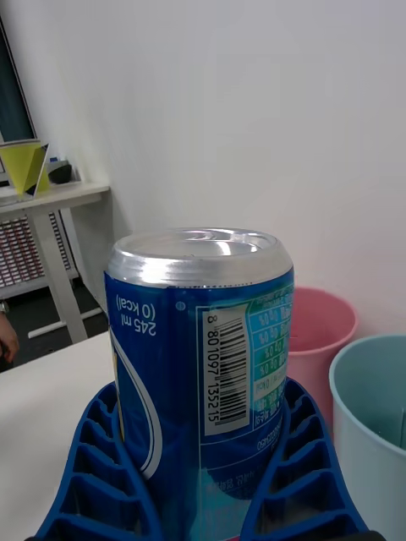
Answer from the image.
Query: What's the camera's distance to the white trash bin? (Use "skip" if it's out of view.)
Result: skip
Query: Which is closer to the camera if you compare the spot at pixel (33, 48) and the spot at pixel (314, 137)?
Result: The spot at pixel (314, 137)
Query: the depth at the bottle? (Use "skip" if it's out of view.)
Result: skip
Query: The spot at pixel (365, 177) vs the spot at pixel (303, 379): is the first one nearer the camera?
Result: Nope
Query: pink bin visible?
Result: Yep
